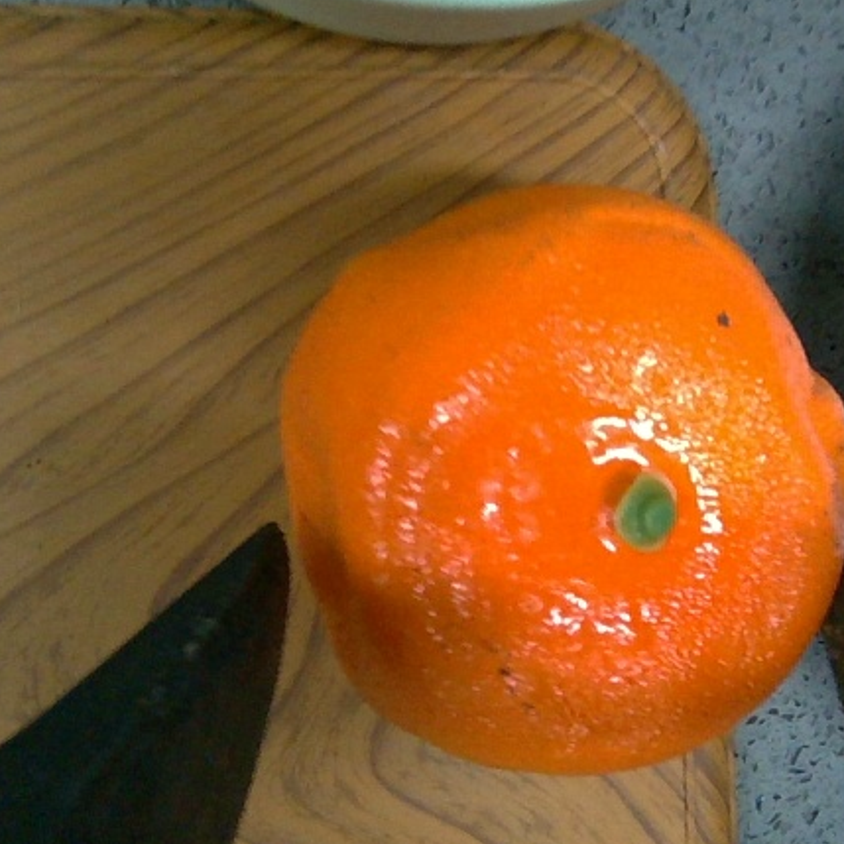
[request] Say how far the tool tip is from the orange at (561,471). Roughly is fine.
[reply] 0.03 m
